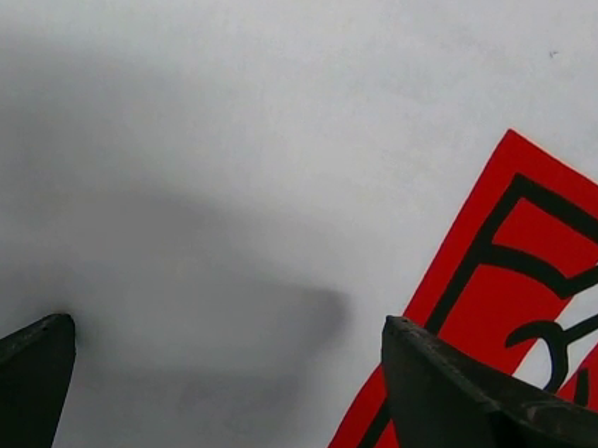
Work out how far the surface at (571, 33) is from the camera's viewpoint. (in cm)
I'd say 17.8 cm.
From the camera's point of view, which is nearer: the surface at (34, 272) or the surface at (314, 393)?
the surface at (34, 272)
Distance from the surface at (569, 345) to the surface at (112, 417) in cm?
I'd say 16.5 cm.
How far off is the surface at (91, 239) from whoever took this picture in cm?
14.2 cm or so.
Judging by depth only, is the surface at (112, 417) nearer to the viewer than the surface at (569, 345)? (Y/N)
Y.
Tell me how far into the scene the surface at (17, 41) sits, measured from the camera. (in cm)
Maybe 12.5 cm.
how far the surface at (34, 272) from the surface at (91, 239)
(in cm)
Around 1.7 cm, point to point.
